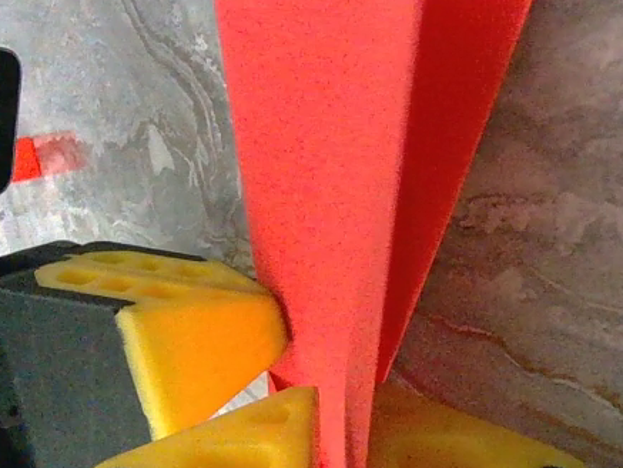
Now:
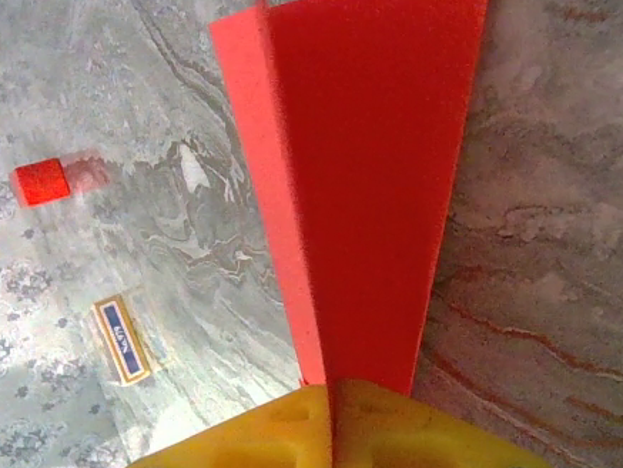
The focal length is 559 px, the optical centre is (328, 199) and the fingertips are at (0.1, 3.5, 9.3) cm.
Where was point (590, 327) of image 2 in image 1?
[548, 328]
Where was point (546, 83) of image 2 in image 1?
[518, 60]
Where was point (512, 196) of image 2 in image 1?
[476, 183]
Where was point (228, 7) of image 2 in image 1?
out of view
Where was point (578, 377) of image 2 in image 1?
[532, 382]
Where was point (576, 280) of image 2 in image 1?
[536, 276]
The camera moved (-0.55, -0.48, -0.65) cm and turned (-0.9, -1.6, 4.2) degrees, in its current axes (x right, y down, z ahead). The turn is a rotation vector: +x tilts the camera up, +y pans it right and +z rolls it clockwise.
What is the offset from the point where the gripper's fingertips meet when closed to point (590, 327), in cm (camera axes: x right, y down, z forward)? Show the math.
In image 1: (548, 328)
Lens distortion: small
Corrected for the turn = (548, 328) rotated by (0.9, 1.6, -4.2) degrees = (574, 303)
Disparity in y = 303 - 327 = -24 px
Pixels from centre = 303 - 199 = 104 px
Depth = (focal length * move down - pixels from centre * move ahead) / disparity = (559 * (-0.48) - 104 * (-0.65)) / (-24) = (-268.32 - (-67.6)) / (-24) = -200.72 / (-24) = 8.4 cm
Right of the camera = (x - centre x) * depth / focal length = (590 - 328) * 8.4 / 559 = 3.9 cm
Down from the camera = (y - centre y) * depth / focal length = (327 - 199) * 8.4 / 559 = 1.9 cm
From the fingertips = (right, down, depth) - fingertips = (3.9, 1.9, 8.4) - (0.1, 3.5, 9.3) = (3.8, -1.6, -0.9) cm
Between the fingers? no
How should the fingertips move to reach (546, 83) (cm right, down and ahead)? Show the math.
In image 1: (518, 60)
Lens distortion: small
Corrected for the turn = (518, 60) rotated by (0.9, 1.6, -4.2) degrees = (525, 35)
Disparity in y = 35 - 83 = -48 px
Pixels from centre = 35 - 199 = -164 px
Depth = (focal length * move down - pixels from centre * move ahead) / disparity = (559 * (-0.48) - (-164) * (-0.65)) / (-48) = (-268.32 - 106.6) / (-48) = -374.92 / (-48) = 7.8 cm
Right of the camera = (x - centre x) * depth / focal length = (546 - 328) * 7.8 / 559 = 3.0 cm
Down from the camera = (y - centre y) * depth / focal length = (83 - 199) * 7.8 / 559 = -1.6 cm
From the fingertips = (right, down, depth) - fingertips = (3.0, -1.6, 7.8) - (0.1, 3.5, 9.3) = (2.9, -5.1, -1.5) cm
Between the fingers? no
